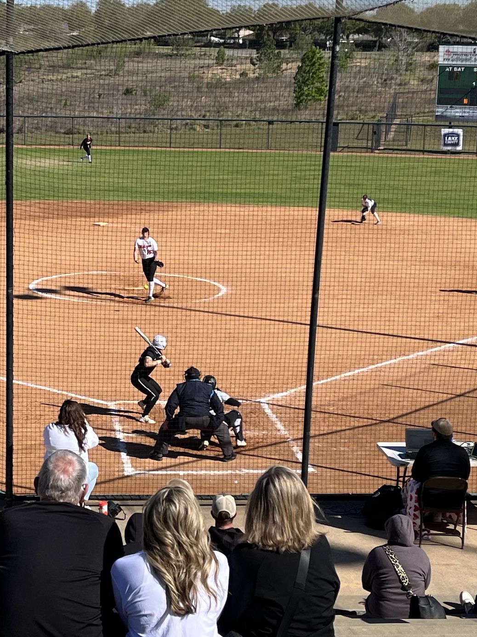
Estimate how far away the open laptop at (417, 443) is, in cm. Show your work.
Edge pixels: (412, 428), (412, 460)
Real size ≈ 34.8 cm
Size in the image = 460 − 428 = 32 px
Focal length ≈ 980 px
Depth = focal length × real size / size in the image = 980 × 34.8 / 32 = 1065.8 cm
